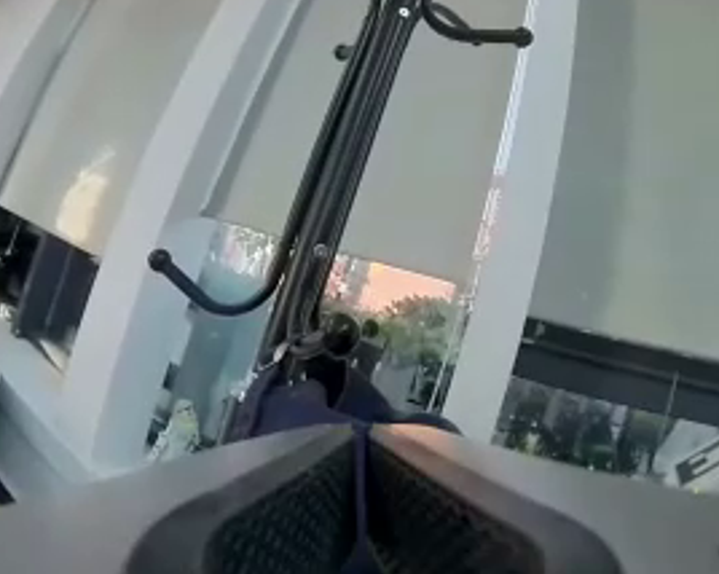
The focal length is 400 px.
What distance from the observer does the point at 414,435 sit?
106mm

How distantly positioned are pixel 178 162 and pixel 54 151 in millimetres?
1199

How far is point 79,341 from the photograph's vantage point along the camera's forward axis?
106.5 centimetres

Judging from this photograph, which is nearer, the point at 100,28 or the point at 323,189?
the point at 323,189

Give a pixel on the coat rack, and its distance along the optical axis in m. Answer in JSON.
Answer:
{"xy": [387, 44], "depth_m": 0.343}

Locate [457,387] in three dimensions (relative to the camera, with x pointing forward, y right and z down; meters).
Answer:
(0.699, 0.169, 0.178)

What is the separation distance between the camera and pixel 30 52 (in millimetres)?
1720

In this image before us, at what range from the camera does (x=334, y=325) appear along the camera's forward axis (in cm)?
22.1

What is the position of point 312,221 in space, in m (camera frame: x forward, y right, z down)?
(0.333, -0.039, -0.054)

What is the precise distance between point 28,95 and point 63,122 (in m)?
0.53

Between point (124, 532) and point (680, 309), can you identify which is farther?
point (680, 309)

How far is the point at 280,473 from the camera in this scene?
0.09 meters

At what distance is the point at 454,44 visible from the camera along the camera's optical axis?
3.181 feet

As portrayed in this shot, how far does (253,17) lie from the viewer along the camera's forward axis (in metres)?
1.07

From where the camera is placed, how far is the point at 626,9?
34.16 inches

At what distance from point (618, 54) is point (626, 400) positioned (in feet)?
2.90

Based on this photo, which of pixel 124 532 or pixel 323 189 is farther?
pixel 323 189

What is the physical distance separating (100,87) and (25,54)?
77.6 cm
